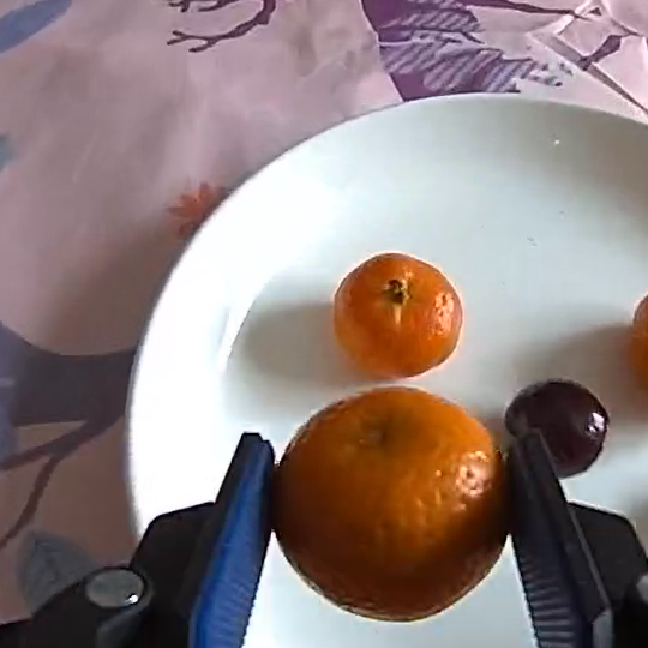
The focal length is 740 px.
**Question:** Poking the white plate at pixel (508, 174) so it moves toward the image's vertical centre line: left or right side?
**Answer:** right

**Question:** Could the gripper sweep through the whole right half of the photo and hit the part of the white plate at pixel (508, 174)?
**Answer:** yes

